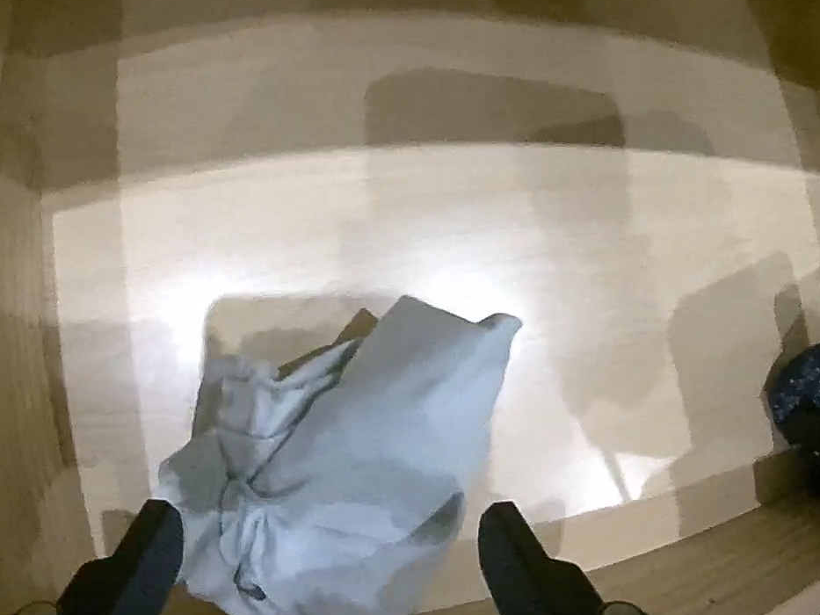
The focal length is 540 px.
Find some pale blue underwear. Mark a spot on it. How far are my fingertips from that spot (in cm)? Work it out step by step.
Where the fingertips would meet: pixel (328, 500), depth ≈ 13.1 cm
Pale blue underwear: pixel (338, 467), depth ≈ 14.7 cm
Ahead = object depth - fingertip depth = 14.7 - 13.1 = 1.6 cm
Right of the fingertips ≈ 0.3 cm
Down from the fingertips ≈ -0.5 cm
Straight-line distance = √(ahead² + right² + down²) = √(1.6² + 0.3² + (-0.5)²) = 1.7 cm
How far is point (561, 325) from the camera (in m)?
0.190
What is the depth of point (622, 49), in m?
0.190
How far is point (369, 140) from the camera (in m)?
0.184
